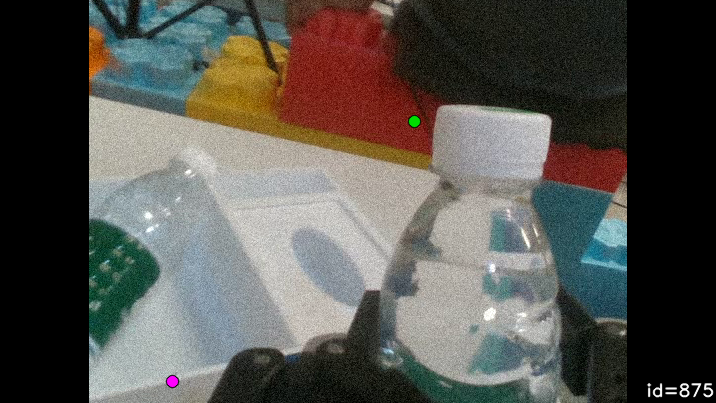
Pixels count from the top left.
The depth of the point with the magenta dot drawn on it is 11.6 inches.
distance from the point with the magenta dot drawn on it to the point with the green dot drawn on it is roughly 29.6 inches
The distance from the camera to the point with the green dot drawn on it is 39.0 inches.
